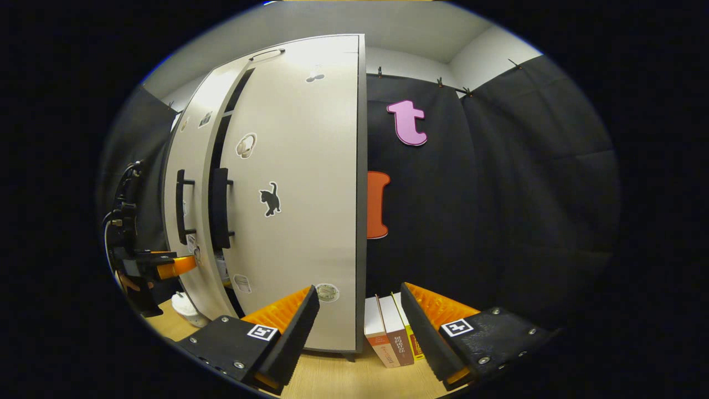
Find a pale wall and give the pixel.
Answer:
(481,50)

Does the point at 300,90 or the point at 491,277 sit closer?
the point at 300,90

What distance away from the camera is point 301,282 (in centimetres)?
25.3

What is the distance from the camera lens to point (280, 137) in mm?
245

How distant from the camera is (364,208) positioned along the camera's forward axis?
0.252 metres

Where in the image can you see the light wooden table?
[332,382]

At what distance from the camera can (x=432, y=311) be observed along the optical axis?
90 millimetres

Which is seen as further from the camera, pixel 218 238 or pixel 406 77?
pixel 406 77

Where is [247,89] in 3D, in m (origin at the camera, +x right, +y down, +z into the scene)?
(-0.229, -0.276, 0.241)

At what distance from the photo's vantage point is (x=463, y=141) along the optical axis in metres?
0.691

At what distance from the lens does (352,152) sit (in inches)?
9.81

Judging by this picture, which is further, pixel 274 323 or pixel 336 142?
pixel 336 142

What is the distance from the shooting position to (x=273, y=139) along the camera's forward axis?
24.5cm

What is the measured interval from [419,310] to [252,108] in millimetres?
401

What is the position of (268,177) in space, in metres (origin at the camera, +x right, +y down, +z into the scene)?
(-0.135, -0.046, 0.246)

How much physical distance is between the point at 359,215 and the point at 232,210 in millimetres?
213

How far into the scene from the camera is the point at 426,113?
70.4 centimetres

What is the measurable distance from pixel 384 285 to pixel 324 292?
0.510 m

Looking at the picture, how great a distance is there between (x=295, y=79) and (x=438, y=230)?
2.478 ft
